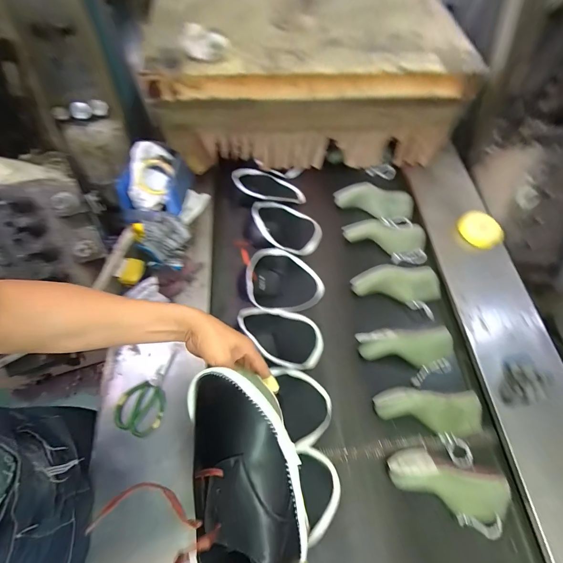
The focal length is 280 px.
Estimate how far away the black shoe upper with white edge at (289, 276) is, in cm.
79.3
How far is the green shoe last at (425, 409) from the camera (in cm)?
64.9
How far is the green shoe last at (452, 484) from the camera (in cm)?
58.5
